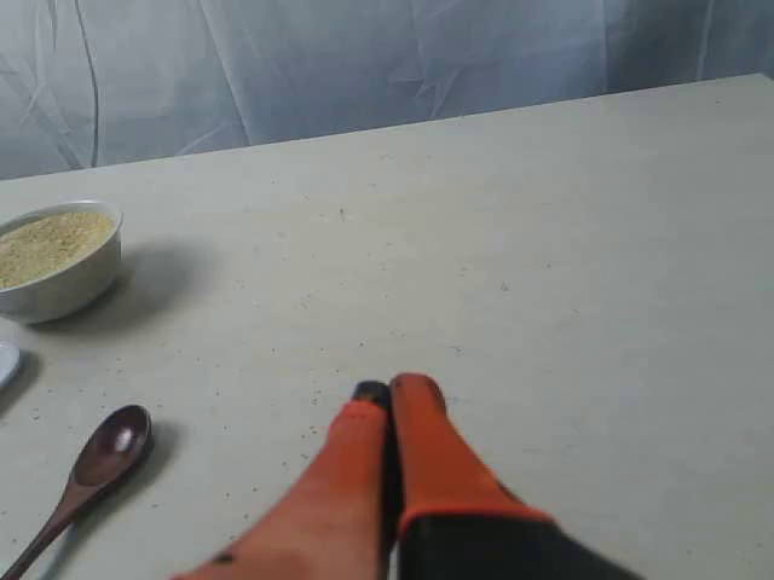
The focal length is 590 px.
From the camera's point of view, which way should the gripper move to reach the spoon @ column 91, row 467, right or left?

Left.

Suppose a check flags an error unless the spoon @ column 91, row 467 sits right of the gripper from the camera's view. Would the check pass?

No.

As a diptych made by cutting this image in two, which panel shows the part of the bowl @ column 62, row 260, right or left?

Left.

